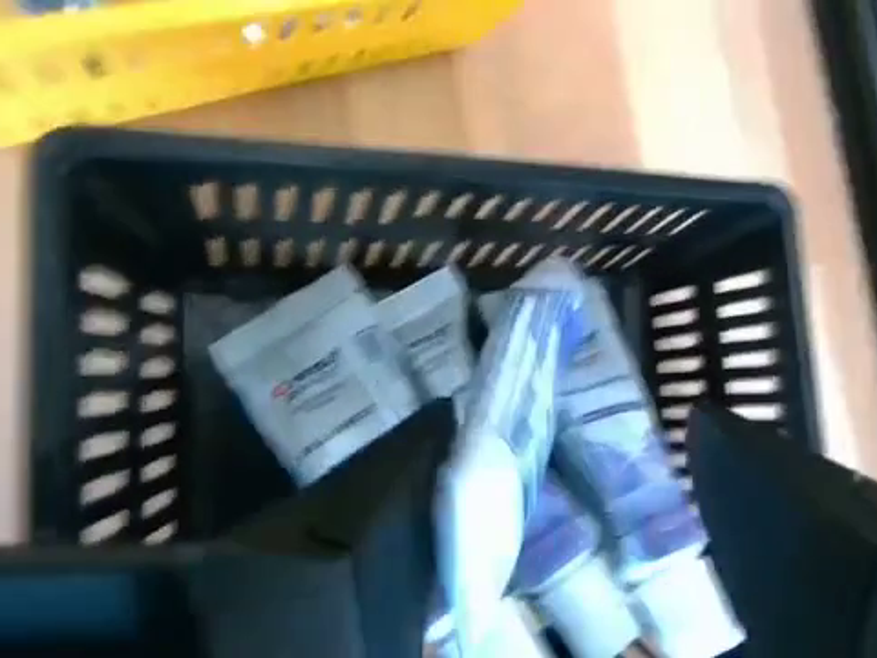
Is the gripper currently to the right of the white mini tube at (x=496, y=465), so that it must move left? Answer yes or no. Yes
Checking: how far is the white mini tube at (x=496, y=465) from my camera right now? In mm, please. 91
